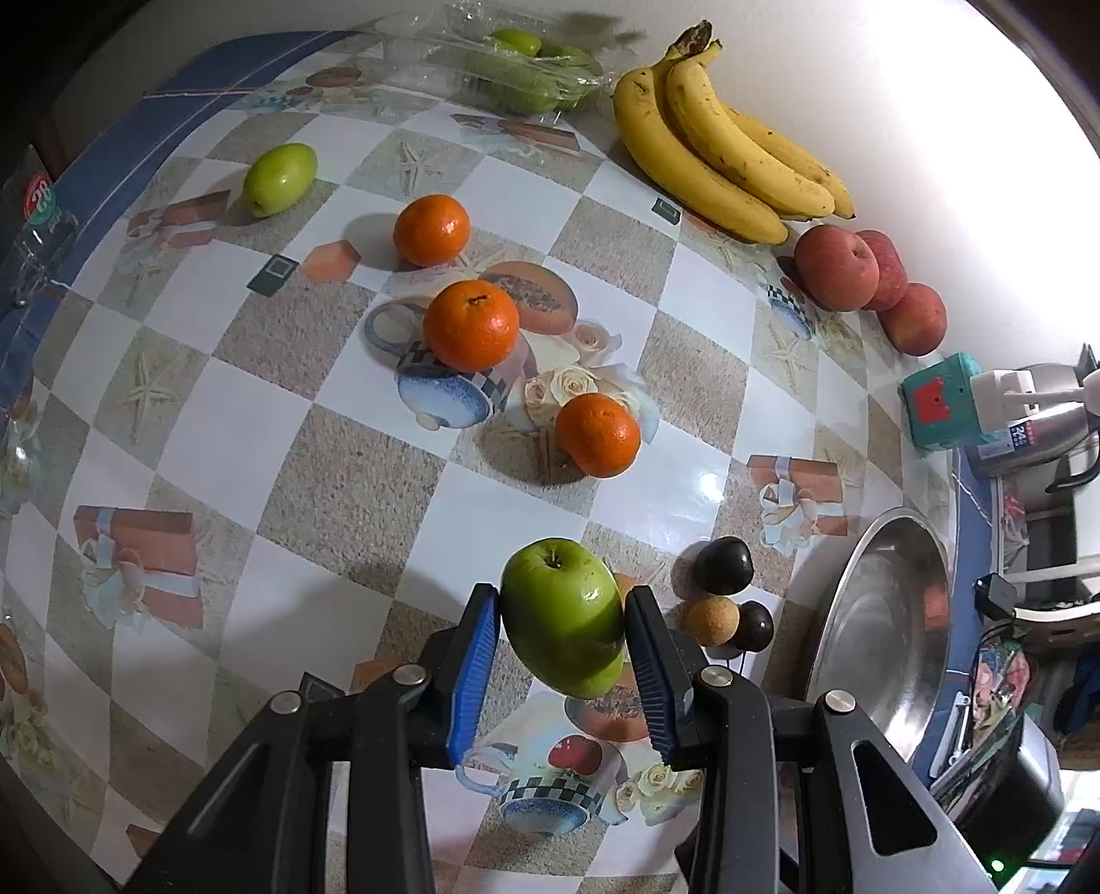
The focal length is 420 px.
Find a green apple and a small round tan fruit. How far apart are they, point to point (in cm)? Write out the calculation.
Green apple: pixel (559, 597), depth ≈ 10.7 cm
Small round tan fruit: pixel (712, 619), depth ≈ 17.6 cm
Gap in the image plane ≈ 7.7 cm
Depth gap = 17.6 - 10.7 = 6.9 cm
Total distance = sqrt(gap in the image plane^2 + depth gap^2) = sqrt(7.7^2 + 6.9^2) = 10.3 cm
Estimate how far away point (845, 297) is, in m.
0.245
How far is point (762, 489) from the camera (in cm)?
21.7
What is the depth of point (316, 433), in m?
0.156
